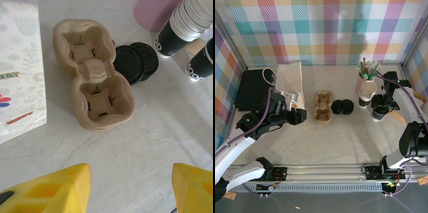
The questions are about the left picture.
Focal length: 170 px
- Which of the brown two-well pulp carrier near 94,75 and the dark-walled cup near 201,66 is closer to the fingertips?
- the brown two-well pulp carrier
